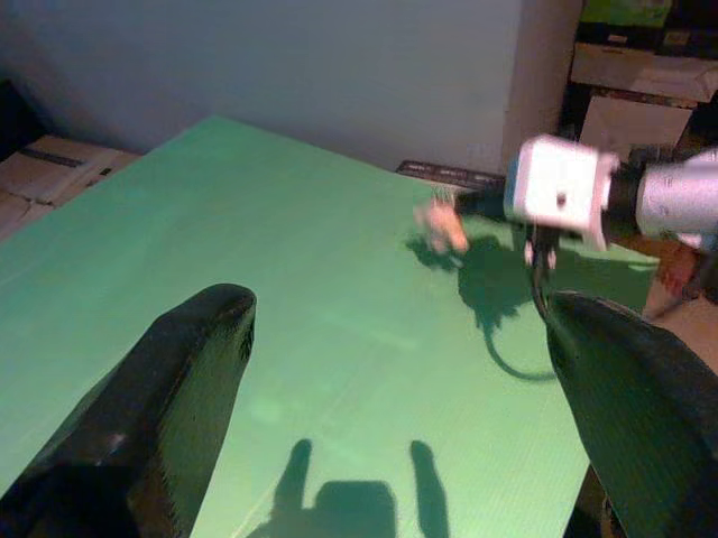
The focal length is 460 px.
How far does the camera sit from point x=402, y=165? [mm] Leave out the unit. 548
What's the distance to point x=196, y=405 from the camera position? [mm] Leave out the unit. 70
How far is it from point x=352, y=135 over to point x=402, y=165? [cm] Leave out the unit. 7.5
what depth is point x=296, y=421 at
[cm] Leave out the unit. 33.7
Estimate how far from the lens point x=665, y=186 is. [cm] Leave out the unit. 25.5
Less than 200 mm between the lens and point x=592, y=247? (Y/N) N.
